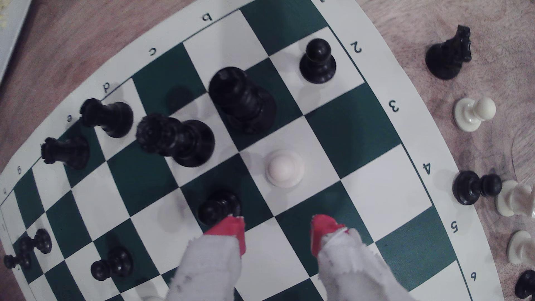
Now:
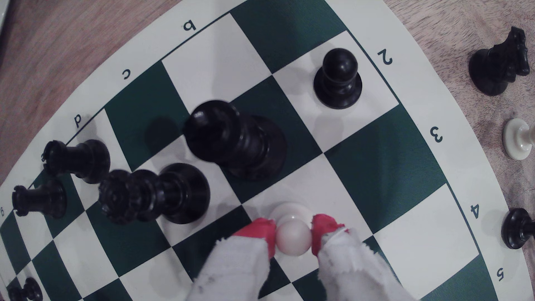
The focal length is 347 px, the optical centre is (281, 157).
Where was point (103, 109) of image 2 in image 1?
[130, 79]
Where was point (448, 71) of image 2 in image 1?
[407, 59]
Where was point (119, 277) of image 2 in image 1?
[130, 216]
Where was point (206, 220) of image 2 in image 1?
[210, 165]
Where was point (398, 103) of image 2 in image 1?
[364, 81]
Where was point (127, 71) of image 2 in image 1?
[153, 49]
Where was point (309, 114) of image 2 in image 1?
[295, 86]
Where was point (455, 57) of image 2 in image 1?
[414, 49]
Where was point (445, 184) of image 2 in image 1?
[400, 144]
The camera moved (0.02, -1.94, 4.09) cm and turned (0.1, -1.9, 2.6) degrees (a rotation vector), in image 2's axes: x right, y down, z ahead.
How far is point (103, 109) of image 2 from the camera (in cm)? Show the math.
Match in image 1: (130, 79)
Lens distortion: too large to triangulate
Depth by eye ≈ 14.4 cm
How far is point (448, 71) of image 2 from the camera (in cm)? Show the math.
Match in image 1: (407, 59)
Lens distortion: too large to triangulate
Depth by eye ≈ 12.6 cm
